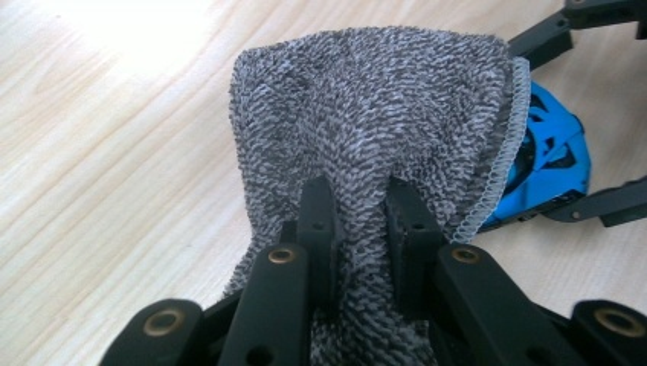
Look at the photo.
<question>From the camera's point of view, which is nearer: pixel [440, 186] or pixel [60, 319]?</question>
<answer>pixel [440, 186]</answer>
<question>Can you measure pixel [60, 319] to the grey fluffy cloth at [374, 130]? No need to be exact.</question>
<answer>approx. 16 centimetres</answer>
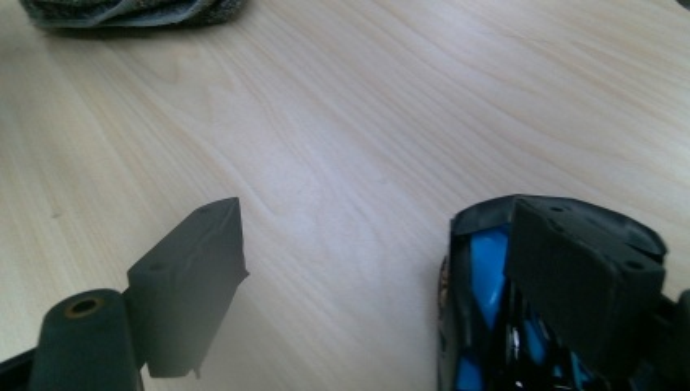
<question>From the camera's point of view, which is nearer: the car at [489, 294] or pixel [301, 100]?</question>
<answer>the car at [489, 294]</answer>
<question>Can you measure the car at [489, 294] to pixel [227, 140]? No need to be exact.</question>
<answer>approx. 15 centimetres</answer>
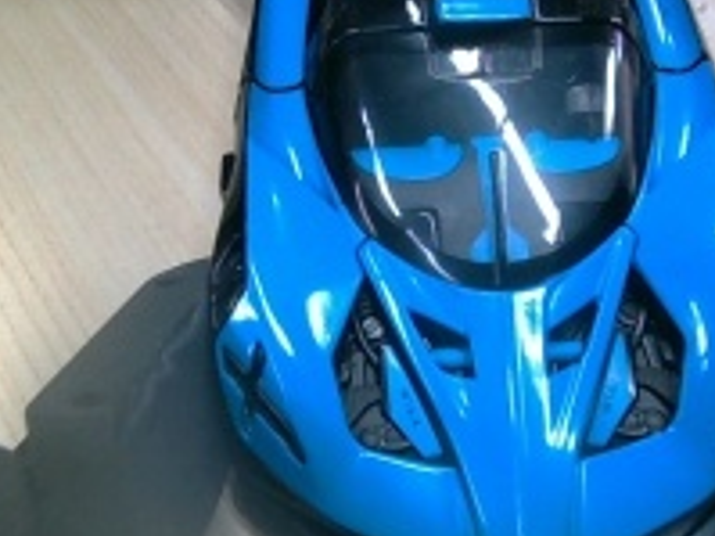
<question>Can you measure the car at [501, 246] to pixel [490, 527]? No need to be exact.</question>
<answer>approx. 3 centimetres</answer>
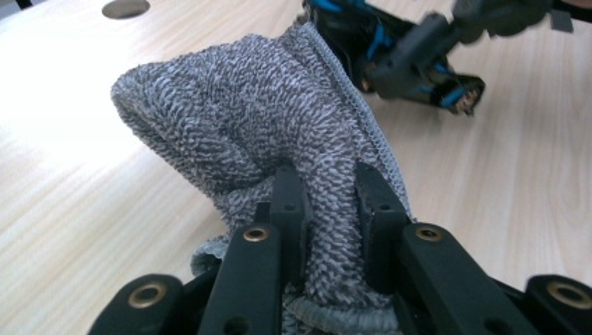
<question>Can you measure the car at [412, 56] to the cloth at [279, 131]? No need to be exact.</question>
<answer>approx. 7 centimetres</answer>
